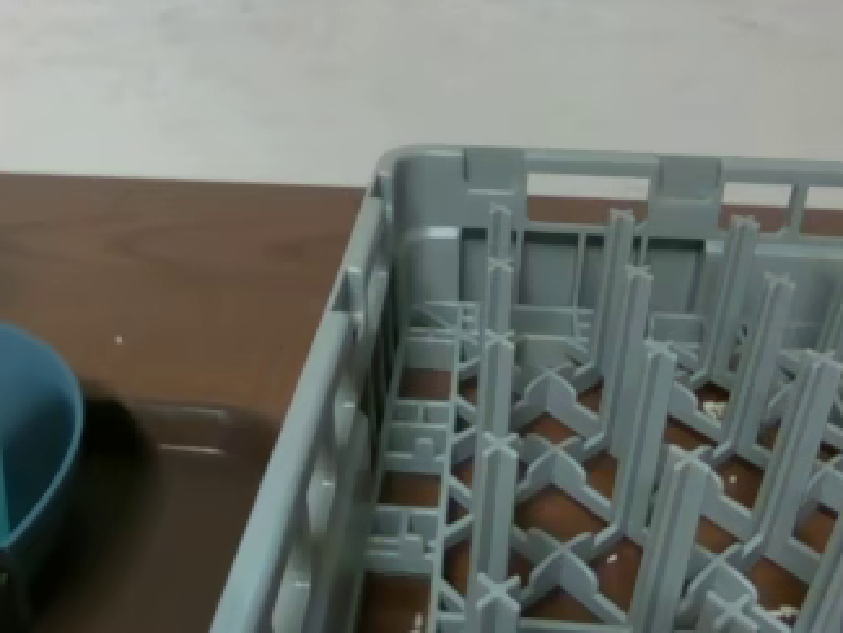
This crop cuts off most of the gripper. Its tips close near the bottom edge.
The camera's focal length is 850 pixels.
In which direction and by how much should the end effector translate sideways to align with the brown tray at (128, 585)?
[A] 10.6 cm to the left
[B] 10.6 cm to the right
[A] 10.6 cm to the left
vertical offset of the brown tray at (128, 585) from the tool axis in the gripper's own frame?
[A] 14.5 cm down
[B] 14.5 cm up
[A] 14.5 cm down
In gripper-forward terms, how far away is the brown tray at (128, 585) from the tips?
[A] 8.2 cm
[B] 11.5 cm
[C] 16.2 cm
[C] 16.2 cm
